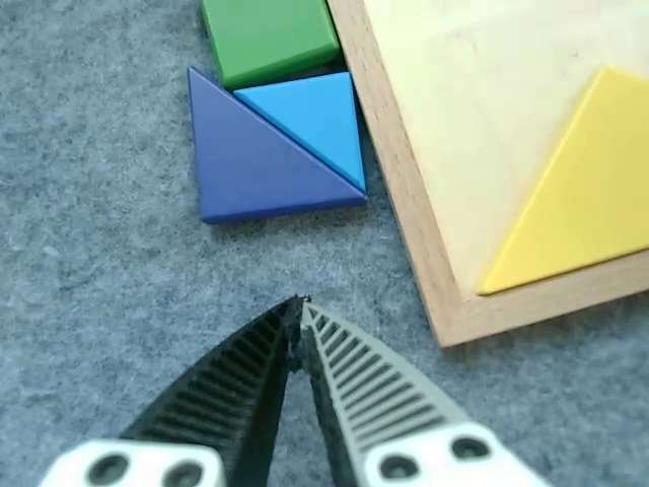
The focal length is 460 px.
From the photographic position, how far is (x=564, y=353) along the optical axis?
123 millimetres

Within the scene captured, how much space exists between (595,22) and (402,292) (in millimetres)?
91

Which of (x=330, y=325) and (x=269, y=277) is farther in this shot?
(x=269, y=277)

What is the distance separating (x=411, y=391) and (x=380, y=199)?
0.061 metres

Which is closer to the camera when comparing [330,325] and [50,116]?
[330,325]

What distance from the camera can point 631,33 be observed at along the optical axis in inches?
4.90

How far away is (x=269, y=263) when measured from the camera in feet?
0.442

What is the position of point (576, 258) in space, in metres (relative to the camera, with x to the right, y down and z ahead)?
(0.063, 0.003, 0.116)

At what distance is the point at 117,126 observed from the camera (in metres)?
0.144

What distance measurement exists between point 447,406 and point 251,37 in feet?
0.357

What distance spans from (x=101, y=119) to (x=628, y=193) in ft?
0.496

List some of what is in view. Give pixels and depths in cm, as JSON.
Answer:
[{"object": "dark blue triangle", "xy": [255, 163], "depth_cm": 12.7}]

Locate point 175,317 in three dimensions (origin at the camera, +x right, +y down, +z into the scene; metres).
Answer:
(-0.045, 0.022, 0.137)

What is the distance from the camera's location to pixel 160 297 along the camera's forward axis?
0.454ft

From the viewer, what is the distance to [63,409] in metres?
0.140

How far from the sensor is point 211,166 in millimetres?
129

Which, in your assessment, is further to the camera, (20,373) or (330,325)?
(20,373)

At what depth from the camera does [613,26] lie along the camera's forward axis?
0.125m
